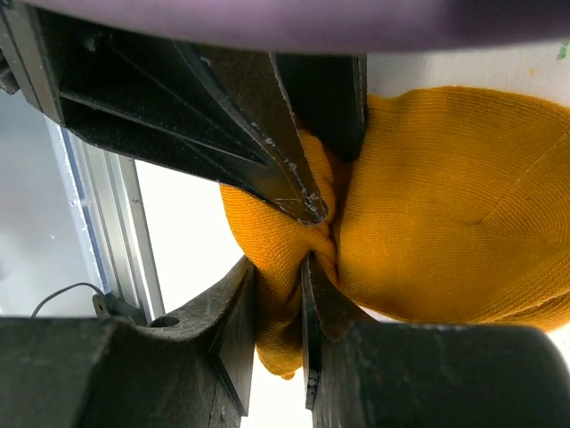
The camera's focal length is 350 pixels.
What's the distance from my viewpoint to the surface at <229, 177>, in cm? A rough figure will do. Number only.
11

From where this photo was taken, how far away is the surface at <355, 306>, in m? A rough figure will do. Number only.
0.09

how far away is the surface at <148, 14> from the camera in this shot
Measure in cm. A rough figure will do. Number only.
4

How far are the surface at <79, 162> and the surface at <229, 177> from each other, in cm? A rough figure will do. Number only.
21

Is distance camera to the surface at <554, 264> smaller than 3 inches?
No

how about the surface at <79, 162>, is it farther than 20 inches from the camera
No

